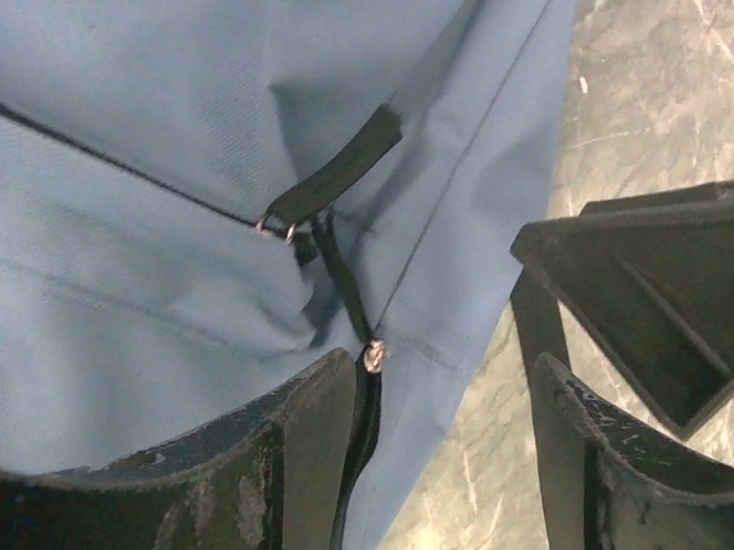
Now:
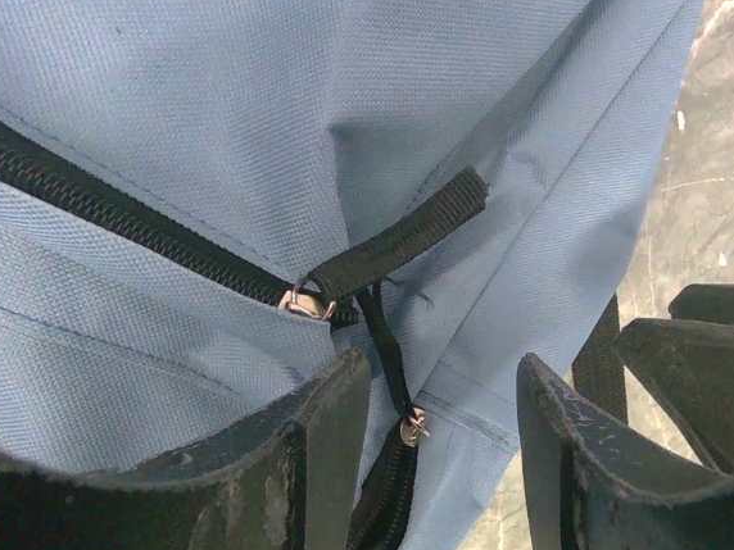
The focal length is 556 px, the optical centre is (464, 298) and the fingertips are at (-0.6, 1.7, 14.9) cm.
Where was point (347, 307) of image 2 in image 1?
[305, 240]
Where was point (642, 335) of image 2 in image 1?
[531, 235]
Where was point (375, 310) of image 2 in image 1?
[330, 245]
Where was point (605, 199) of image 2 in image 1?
[516, 144]
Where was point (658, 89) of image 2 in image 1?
[551, 53]
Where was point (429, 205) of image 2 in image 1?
[358, 139]
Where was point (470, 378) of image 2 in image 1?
[421, 312]
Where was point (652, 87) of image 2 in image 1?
[546, 52]
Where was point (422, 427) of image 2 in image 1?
[383, 355]
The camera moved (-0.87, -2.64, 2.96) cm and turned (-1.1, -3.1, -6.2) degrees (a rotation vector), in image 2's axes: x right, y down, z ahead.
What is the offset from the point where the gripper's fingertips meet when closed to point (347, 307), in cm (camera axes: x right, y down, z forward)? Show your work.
Same point in image 1: (305, 240)
Lens distortion: small
Without the rotation = (305, 240) rotated by (1.1, 3.1, 6.2) degrees = (344, 215)
Shift in y = 215 - 307 = -92 px
Pixels from centre = 215 - 298 = -83 px
Depth = (focal length × move down - pixels from centre × move ahead) / shift = (556 × (-2.64) - (-83) × 2.96) / (-92) = (-1467.84 - (-245.68)) / (-92) = -1222.16 / (-92) = 13.3 cm
Right of the camera = (x - centre x) × depth / focal length = (347 - 464) × 13.3 / 556 = -2.8 cm
Down from the camera = (y - centre y) × depth / focal length = (307 - 298) × 13.3 / 556 = 0.2 cm
Offset = (right, down, depth) - fingertips = (-2.8, 0.2, 13.3) - (-0.6, 1.7, 14.9) = (-2.2, -1.5, -1.6) cm
Between the fingers? no
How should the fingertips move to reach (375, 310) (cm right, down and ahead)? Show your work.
Same point in image 1: (330, 245)
Lens distortion: small
Without the rotation = (330, 245) rotated by (1.1, 3.1, 6.2) degrees = (368, 222)
Shift in y = 222 - 310 = -88 px
Pixels from centre = 222 - 298 = -76 px
Depth = (focal length × move down - pixels from centre × move ahead) / shift = (556 × (-2.64) - (-76) × 2.96) / (-88) = (-1467.84 - (-224.96)) / (-88) = -1242.88 / (-88) = 14.1 cm
Right of the camera = (x - centre x) × depth / focal length = (375 - 464) × 14.1 / 556 = -2.3 cm
Down from the camera = (y - centre y) × depth / focal length = (310 - 298) × 14.1 / 556 = 0.3 cm
Offset = (right, down, depth) - fingertips = (-2.3, 0.3, 14.1) - (-0.6, 1.7, 14.9) = (-1.7, -1.4, -0.8) cm
Between the fingers? maybe
